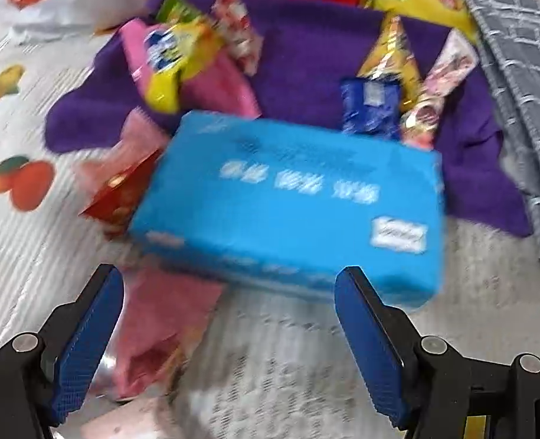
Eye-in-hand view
Q: What distance separates the spot at pixel x=422, y=347 from the camera?
A: approx. 78 millimeters
Q: What distance separates the spot at pixel x=53, y=208 from the camera?
A: approx. 240 millimeters
Q: What distance separates the spot at pixel x=514, y=218 from the camera?
A: approx. 224 millimeters
Q: What distance separates the spot at pixel x=354, y=385 from the camera?
A: approx. 183 millimeters
Q: What distance separates the spot at pixel x=242, y=376 from the camera?
A: approx. 186 millimeters
Q: What distance separates the spot at pixel x=329, y=110 from the camera?
A: approx. 283 millimeters
Q: What distance separates the spot at pixel x=126, y=204 from the camera?
A: approx. 183 millimeters
